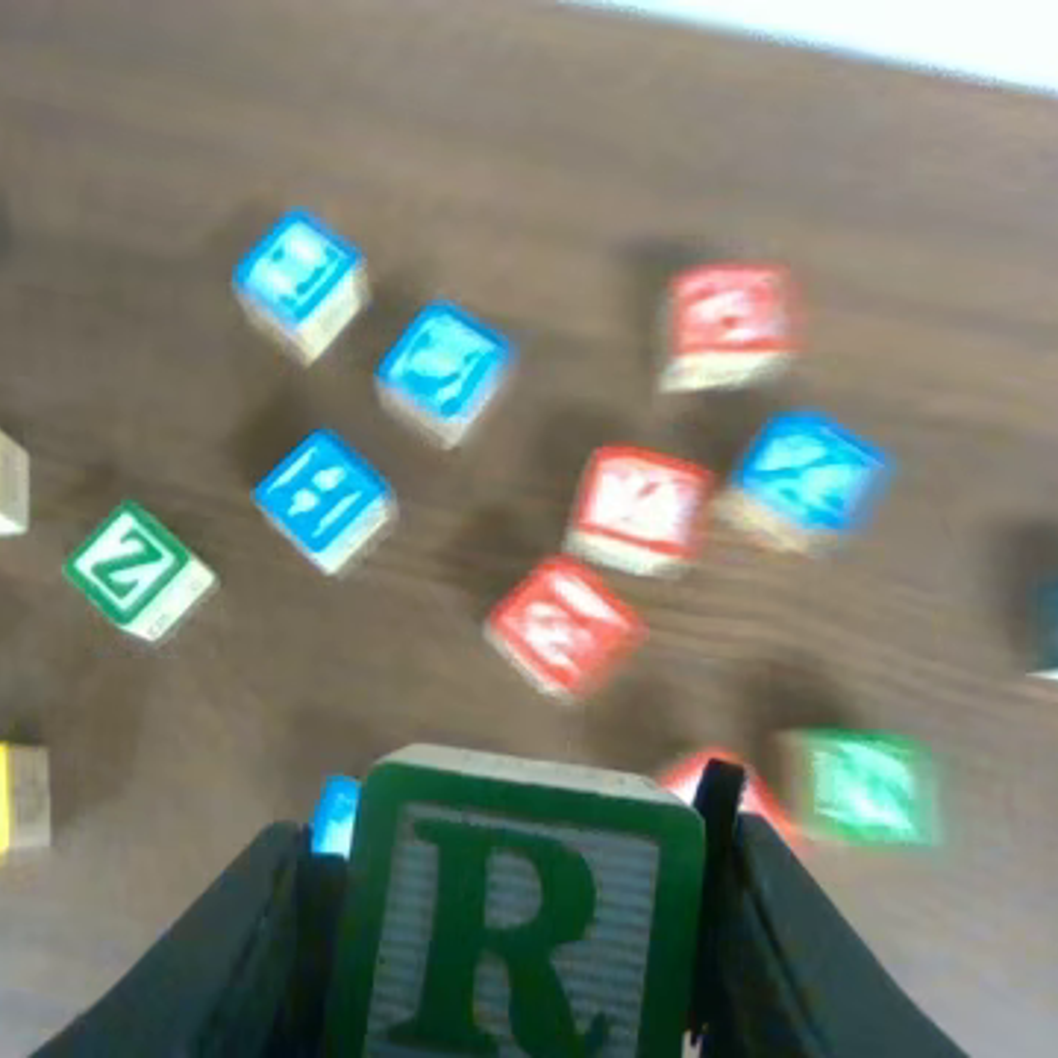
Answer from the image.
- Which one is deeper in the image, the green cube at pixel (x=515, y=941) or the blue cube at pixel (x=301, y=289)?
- The blue cube is the farther one.
